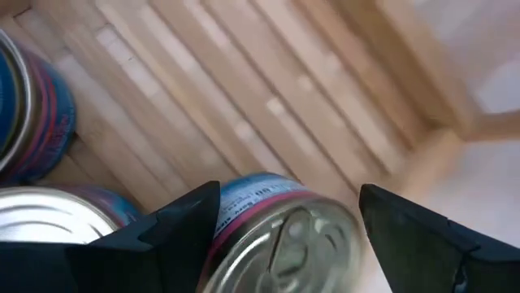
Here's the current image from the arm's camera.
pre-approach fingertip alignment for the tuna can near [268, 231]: left by 0.8 cm, down by 0.6 cm
